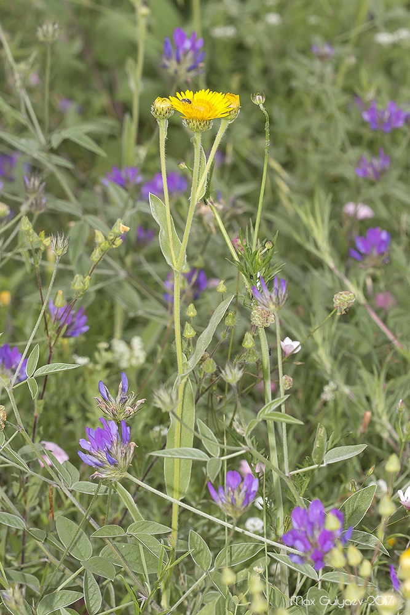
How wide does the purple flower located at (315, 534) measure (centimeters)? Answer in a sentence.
To grasp the purple flower located at (315, 534), the gripper must open about 3.4 cm.

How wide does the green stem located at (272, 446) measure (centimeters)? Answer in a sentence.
To grasp the green stem located at (272, 446), the gripper must open about 0.3 cm.

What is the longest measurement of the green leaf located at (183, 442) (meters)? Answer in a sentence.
At full length, the green leaf located at (183, 442) measures close to 0.068 m.

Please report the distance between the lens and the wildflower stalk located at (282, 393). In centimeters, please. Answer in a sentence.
The wildflower stalk located at (282, 393) has a depth from the camera of 51.1 cm.

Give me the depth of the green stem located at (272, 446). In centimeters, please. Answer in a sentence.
Seen from the camera, the green stem located at (272, 446) lies at a depth of 54.4 cm.

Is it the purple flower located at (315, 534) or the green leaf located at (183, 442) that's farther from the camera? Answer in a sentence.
Of the pair the purple flower located at (315, 534) and the green leaf located at (183, 442), the one farther out is the green leaf.

